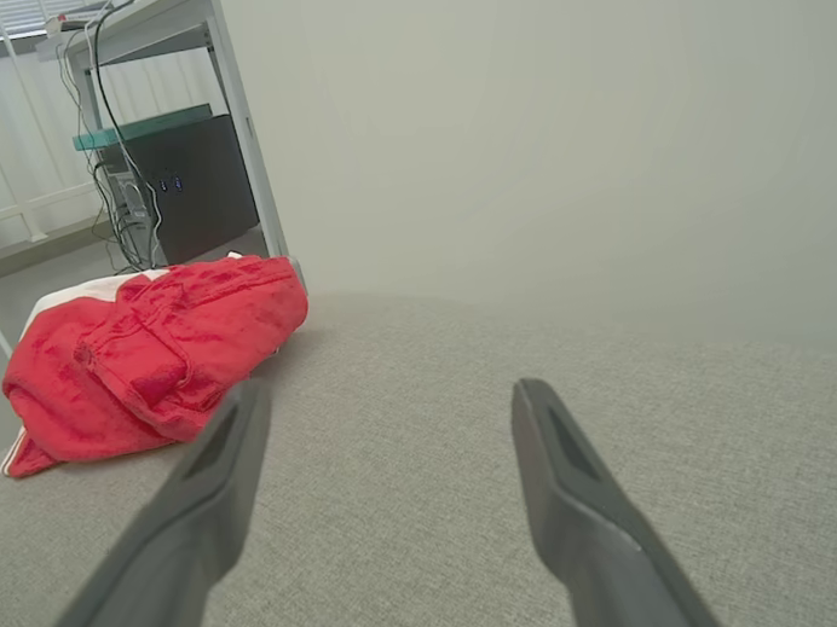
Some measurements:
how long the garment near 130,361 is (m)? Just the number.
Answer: 0.197
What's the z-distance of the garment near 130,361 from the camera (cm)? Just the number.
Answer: 34.8
